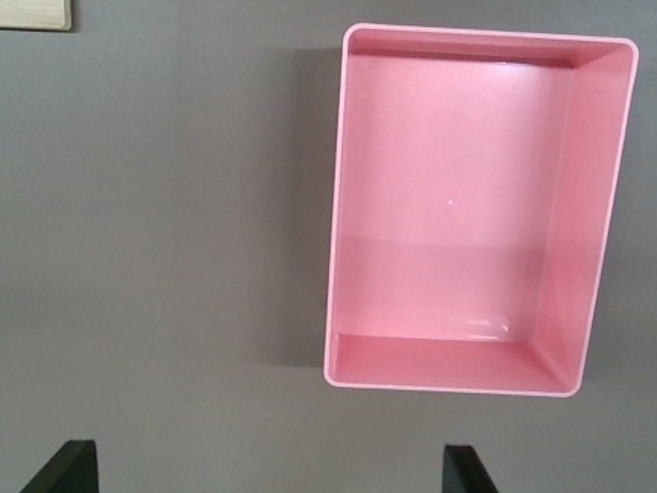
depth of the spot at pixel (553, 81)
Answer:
It's roughly 576 mm from the lens.
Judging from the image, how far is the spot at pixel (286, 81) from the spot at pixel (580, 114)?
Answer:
Close to 284 mm.
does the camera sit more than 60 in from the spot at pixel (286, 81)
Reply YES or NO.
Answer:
NO
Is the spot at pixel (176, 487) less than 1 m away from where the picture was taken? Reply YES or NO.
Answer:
YES
